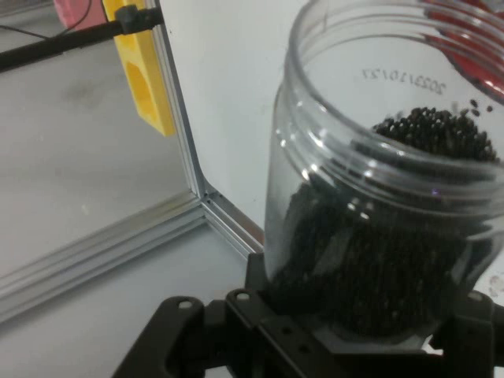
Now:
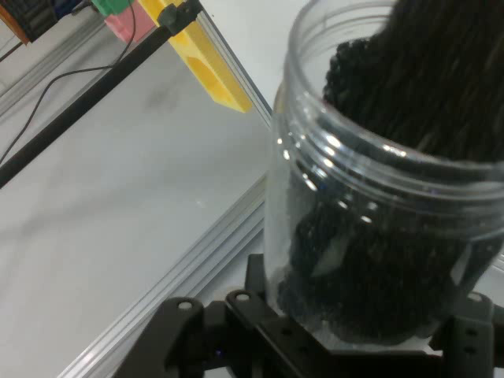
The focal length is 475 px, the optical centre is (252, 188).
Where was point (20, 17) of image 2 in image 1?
out of view
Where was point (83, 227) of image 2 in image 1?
out of view
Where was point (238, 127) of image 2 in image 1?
[151, 149]
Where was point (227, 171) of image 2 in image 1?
[125, 186]
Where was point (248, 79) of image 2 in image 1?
[180, 106]
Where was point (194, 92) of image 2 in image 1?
[119, 100]
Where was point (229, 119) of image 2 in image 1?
[145, 138]
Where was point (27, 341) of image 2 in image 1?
out of view
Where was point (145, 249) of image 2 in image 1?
[5, 237]
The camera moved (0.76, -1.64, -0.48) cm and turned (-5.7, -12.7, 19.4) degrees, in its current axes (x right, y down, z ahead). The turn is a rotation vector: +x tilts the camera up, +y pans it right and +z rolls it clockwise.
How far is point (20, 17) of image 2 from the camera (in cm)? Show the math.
Same point in image 1: out of view, so can't triangulate
Depth by eye: about 239.3 cm
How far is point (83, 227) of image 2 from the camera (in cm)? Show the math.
Same point in image 1: out of view, so can't triangulate
Depth by eye: about 138.2 cm
